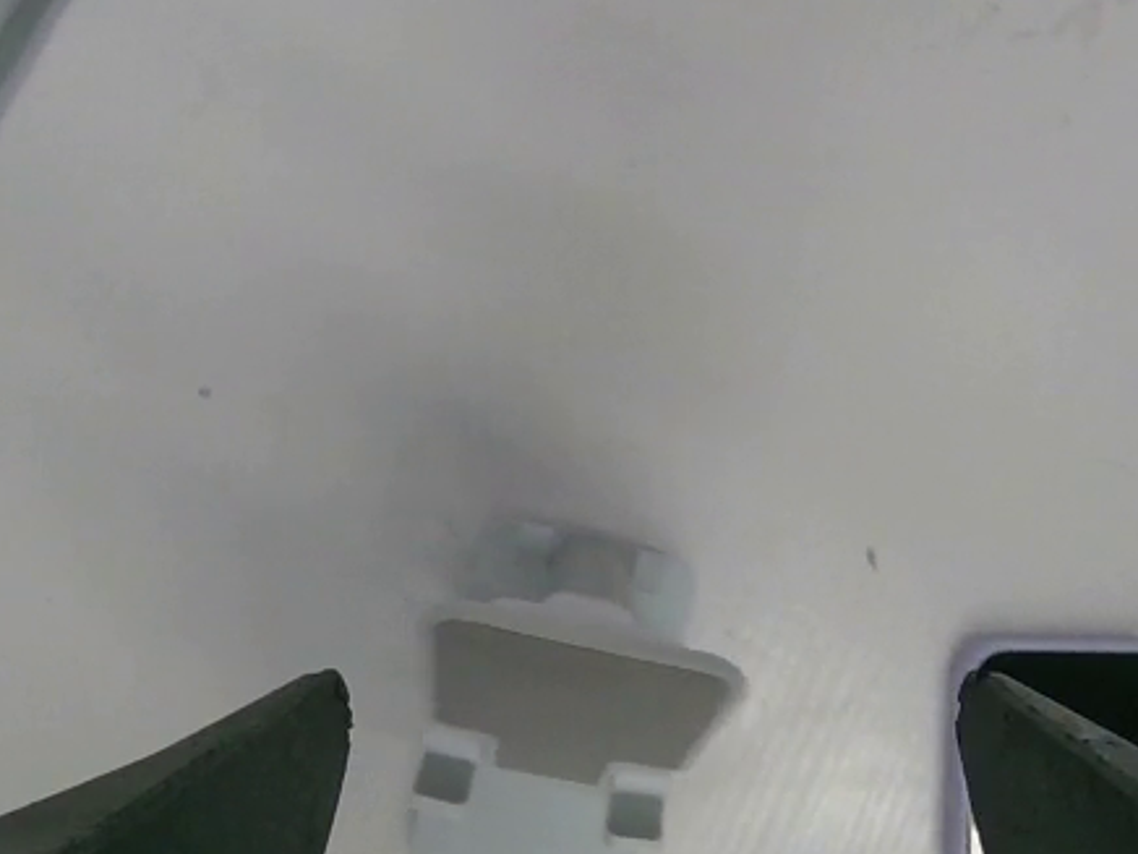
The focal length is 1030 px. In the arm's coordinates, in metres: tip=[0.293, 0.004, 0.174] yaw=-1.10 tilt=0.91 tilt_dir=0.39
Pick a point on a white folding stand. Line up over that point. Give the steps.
White folding stand: at (562, 745)
Spot straight below the gripper: (629, 672)
Gap right in the image: about -0.013 m
Gap up in the image: about -0.020 m
Image right, in the arm's axes = (cos(yaw), sin(yaw)) = (cos(-1.10), sin(-1.10)) = (0.454, -0.891)
Image up, in the arm's axes = (-sin(yaw), cos(yaw)) = (0.891, 0.454)
Move = gap right * image right + gap up * image up = -0.013 * (0.454, -0.891) + (-0.020) * (0.891, 0.454) = (-0.024, 0.003) m
Target = tip + move = (0.293, 0.004) + (-0.024, 0.003) = (0.269, 0.007) m
Distance to move = sqrt((-0.024)^2 + 0.003^2) = 0.024 m
Lined up to begin with (within 0.02 m)? 0.024 >= 0.02, so no
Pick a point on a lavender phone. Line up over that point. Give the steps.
Lavender phone: at (1113, 695)
Spot straight below the gripper: (629, 672)
Gap right in the image: about 0.160 m
Gap up in the image: about -0.015 m
Image right, in the arm's axes = (cos(yaw), sin(yaw)) = (cos(-1.10), sin(-1.10)) = (0.454, -0.891)
Image up, in the arm's axes = (-sin(yaw), cos(yaw)) = (0.891, 0.454)
Move = gap right * image right + gap up * image up = 0.160 * (0.454, -0.891) + (-0.015) * (0.891, 0.454) = (0.059, -0.149) m
Target = tip + move = (0.293, 0.004) + (0.059, -0.149) = (0.352, -0.145) m
Distance to move = sqrt(0.059^2 + (-0.149)^2) = 0.160 m
Lined up to begin with (within 0.02 m)? 0.160 >= 0.02, so no
